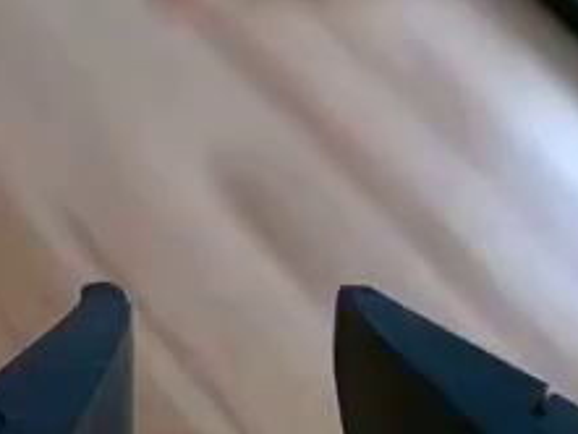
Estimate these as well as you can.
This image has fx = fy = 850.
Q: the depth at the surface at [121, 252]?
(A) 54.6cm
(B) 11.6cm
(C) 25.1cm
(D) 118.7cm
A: C
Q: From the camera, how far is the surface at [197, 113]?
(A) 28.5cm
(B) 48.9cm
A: A
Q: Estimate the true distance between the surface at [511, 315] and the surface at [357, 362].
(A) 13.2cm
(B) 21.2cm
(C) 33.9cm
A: B
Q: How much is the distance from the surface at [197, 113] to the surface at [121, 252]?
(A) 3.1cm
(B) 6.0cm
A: B
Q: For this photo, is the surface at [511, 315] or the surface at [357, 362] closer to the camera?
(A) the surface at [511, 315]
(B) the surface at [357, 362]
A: B
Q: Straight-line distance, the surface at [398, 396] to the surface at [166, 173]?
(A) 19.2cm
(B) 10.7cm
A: A
